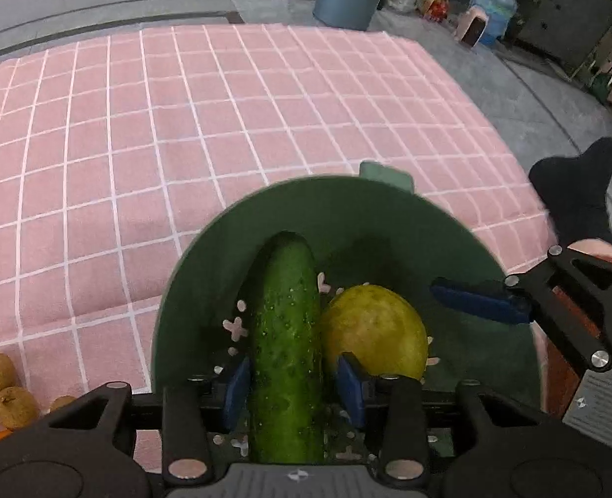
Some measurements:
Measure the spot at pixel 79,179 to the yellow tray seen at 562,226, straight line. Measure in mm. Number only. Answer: Can't see any yellow tray
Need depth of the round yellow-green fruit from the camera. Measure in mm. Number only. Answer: 162
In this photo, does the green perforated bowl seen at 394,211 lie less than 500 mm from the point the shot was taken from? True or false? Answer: True
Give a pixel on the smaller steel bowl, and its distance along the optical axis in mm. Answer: Not in view
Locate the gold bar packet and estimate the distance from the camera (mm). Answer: No gold bar packet in this image
